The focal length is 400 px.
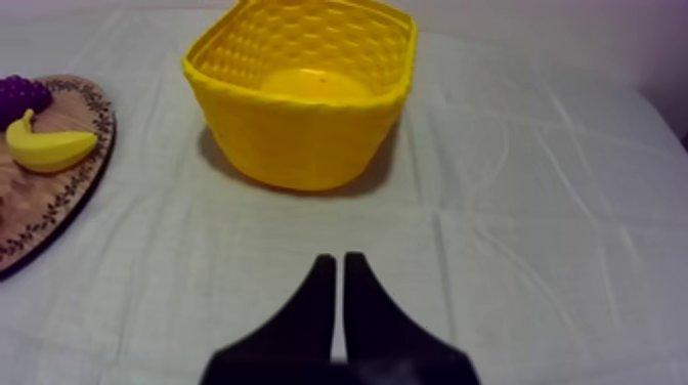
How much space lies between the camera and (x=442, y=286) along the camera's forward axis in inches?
11.81

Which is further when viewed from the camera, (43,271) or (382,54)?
(382,54)

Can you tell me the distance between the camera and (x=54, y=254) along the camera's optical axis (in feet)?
0.838

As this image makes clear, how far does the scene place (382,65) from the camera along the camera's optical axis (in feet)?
1.385

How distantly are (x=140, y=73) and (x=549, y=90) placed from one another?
0.581 m

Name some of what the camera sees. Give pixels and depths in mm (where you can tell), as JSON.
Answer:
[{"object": "banana", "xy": [47, 148], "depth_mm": 282}, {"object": "basket", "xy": [305, 91]}]

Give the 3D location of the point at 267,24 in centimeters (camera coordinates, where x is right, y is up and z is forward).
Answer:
(-9.6, 18.5, 39.9)

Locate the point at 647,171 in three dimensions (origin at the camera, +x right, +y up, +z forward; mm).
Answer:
(424, 33, 463)

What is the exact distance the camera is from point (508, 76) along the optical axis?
0.552m

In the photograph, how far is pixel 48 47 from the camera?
0.450 metres

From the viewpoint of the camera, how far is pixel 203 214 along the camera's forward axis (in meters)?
0.309

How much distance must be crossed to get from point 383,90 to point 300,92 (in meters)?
0.094

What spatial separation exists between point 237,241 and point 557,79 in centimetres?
56.8

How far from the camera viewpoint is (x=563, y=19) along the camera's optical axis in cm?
57.5

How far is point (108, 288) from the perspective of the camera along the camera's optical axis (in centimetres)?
25.0

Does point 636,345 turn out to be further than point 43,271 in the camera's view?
Yes

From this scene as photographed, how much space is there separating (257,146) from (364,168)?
96 mm

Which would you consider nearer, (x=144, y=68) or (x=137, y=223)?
(x=137, y=223)
